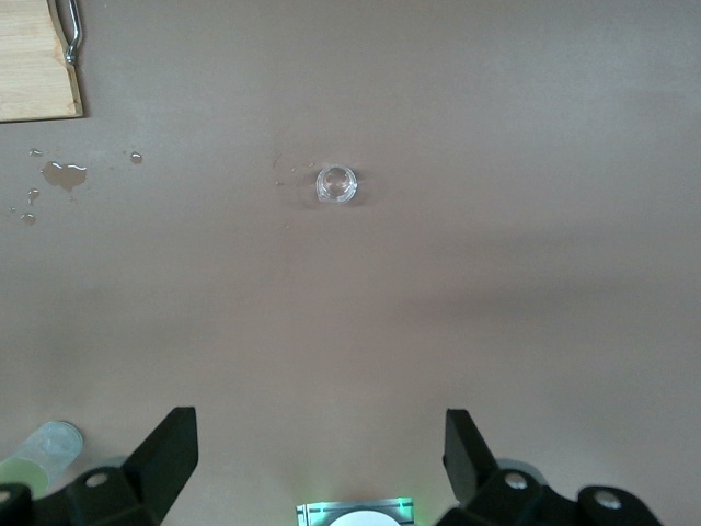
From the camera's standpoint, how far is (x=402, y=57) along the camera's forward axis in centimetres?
53.4

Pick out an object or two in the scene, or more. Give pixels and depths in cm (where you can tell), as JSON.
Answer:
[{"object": "cutting board", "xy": [34, 66], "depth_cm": 50.9}, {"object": "clear glass cup", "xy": [336, 183]}]

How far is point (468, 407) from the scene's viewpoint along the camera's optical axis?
2.198ft

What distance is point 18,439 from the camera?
66.0cm

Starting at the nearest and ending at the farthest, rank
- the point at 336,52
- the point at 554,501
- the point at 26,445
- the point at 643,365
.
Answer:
the point at 554,501 < the point at 336,52 < the point at 26,445 < the point at 643,365

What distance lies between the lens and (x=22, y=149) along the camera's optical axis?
0.549m

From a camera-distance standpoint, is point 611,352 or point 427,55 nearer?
point 427,55

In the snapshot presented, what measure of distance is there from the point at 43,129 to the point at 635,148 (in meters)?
0.788

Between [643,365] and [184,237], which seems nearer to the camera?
[184,237]

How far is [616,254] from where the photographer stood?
24.07 inches

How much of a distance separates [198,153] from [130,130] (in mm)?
90

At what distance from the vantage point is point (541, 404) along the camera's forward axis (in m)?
0.674

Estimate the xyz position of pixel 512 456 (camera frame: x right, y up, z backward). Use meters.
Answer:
(0.264, -0.318, -0.700)

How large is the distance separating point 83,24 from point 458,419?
627mm

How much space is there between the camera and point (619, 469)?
2.338 feet

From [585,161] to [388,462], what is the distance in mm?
548

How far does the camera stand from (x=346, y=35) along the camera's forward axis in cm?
52.6

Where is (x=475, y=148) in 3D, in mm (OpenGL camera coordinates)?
(164, 156, -566)
